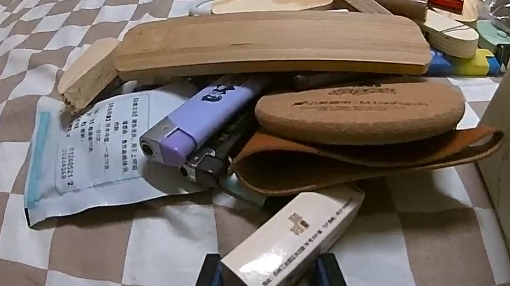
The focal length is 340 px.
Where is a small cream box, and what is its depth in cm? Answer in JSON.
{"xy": [279, 252], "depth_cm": 10.8}
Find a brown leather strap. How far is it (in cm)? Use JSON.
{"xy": [273, 165], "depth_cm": 13.7}
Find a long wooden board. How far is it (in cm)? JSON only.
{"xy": [267, 41], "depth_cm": 16.0}
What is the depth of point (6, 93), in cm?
19.9
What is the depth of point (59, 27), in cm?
25.9
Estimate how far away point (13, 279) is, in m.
0.121
